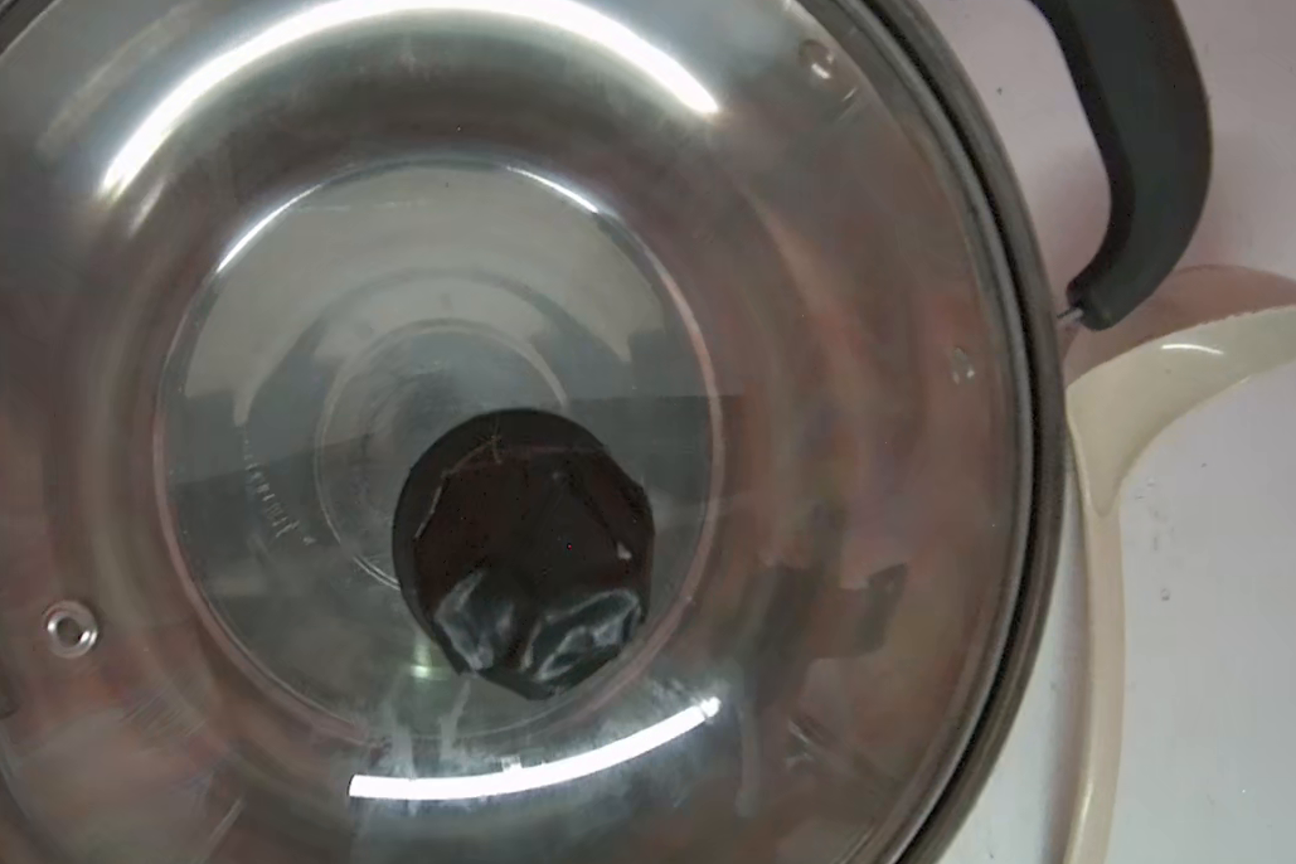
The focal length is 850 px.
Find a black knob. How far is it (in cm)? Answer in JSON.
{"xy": [520, 551], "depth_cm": 12.9}
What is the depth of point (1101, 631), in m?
0.35
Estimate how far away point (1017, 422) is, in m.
0.20
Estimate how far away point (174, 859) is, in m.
0.21
